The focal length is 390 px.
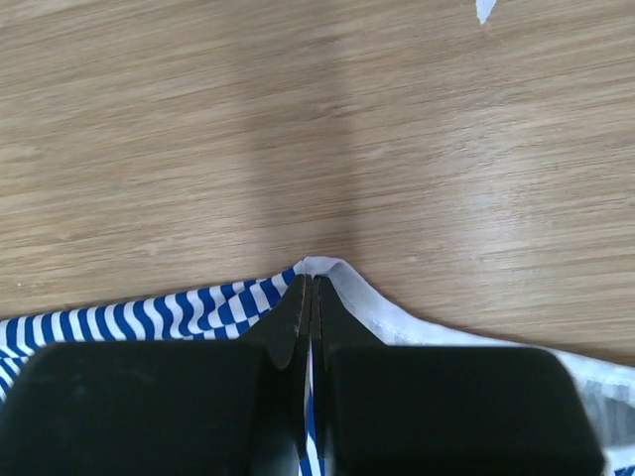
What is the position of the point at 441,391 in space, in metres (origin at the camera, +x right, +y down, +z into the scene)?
(0.010, 0.013, 0.032)

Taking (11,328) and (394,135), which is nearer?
(394,135)

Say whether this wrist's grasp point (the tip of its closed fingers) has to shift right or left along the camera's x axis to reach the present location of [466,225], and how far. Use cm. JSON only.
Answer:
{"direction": "right", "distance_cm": 5.5}

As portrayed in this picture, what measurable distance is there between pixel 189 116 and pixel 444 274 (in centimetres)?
10.8

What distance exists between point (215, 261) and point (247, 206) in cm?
2.7

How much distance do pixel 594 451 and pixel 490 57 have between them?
0.389 feet

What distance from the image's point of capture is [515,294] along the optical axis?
0.470 ft

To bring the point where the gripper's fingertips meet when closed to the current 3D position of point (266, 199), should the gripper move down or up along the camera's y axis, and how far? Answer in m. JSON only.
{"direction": "up", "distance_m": 0.032}

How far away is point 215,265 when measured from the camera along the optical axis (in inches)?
6.10

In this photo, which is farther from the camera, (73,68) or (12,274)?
(12,274)

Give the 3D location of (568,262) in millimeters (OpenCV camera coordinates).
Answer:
(88, 9, 137)

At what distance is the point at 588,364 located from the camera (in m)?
0.147

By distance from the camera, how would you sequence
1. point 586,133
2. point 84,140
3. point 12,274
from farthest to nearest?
1. point 12,274
2. point 84,140
3. point 586,133

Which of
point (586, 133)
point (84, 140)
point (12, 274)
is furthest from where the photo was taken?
point (12, 274)

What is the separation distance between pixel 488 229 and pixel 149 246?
13.0 cm

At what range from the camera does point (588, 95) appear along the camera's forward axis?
11.8cm

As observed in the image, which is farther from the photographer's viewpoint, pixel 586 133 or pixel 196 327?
pixel 196 327

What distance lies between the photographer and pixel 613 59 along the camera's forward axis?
0.114 metres

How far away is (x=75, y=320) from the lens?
170mm

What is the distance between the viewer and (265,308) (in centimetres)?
15.6

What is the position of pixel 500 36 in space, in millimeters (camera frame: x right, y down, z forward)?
(55, -61, 116)

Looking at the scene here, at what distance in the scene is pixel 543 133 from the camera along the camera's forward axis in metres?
0.123

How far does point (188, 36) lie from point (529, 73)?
10.9cm

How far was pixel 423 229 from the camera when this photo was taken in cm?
13.9

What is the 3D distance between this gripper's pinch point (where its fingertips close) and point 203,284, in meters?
0.045

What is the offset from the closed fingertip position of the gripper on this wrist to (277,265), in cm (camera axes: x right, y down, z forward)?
(-1.3, -0.7, 0.2)

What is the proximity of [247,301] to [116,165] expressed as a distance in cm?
7.2
